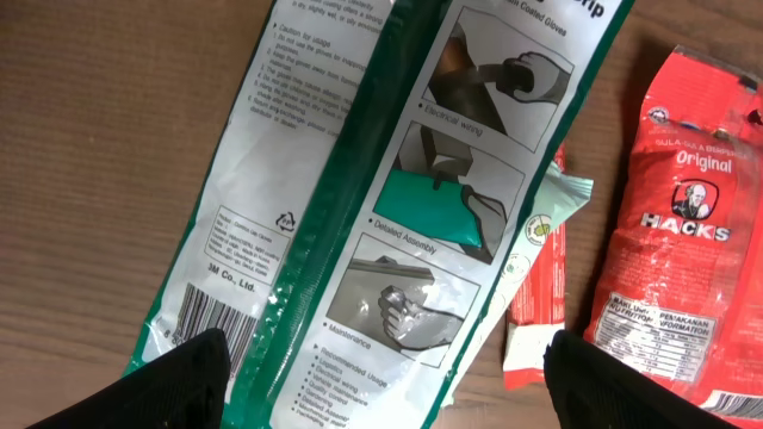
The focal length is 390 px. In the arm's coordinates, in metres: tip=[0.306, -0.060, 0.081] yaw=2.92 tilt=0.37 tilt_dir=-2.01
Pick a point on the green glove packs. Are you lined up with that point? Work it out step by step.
Green glove packs: at (441, 179)
Where the gripper would land: (370, 289)
Error right in the picture: about 0.026 m
Error up in the picture: about 0.043 m
Picture right, in the arm's axes = (cos(yaw), sin(yaw)) = (cos(2.92), sin(2.92)) = (-0.976, 0.220)
Picture up, in the arm's axes = (-sin(yaw), cos(yaw)) = (-0.220, -0.976)
Move = error right * picture right + error up * picture up = 0.026 * (-0.976, 0.220) + 0.043 * (-0.220, -0.976) = (-0.035, -0.036) m
Goal = tip + move = (0.306, -0.060) + (-0.035, -0.036) = (0.271, -0.096) m
Distance to move = sqrt((-0.035)^2 + (-0.036)^2) = 0.050 m
Lined up (within 0.02 m)? 0.050 >= 0.02, so no
